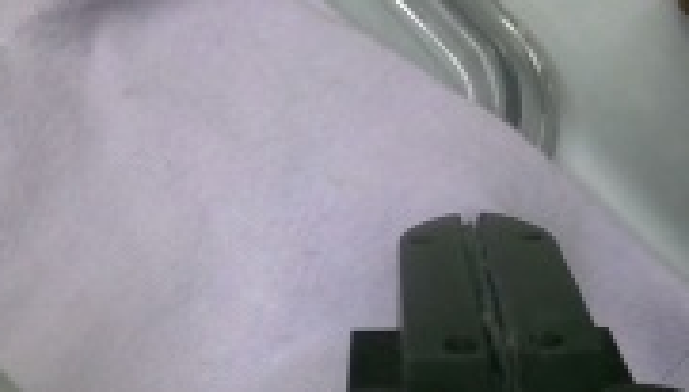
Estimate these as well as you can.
Q1. What's the z-distance of the spot at 668,89 from the camera, in inches? No need to be exact.
A1. That's 6 inches.

Q2. What's the depth of the spot at 390,138 in this frame, in inches? No need to be exact.
A2. Somewhere near 5 inches.

Q3. Which object lies further away from the lens, the spot at 633,78 or the spot at 454,116?
A3. The spot at 633,78, by depth.

Q4. Between the spot at 390,138 and the spot at 97,85, what's the distance, in inches? No need to be exact.
A4. Straight line: 2 inches.

Q5. Give the depth of the spot at 97,85 relative to the camera. In inches, please. No need to be exact.
A5. Estimated at 5 inches.

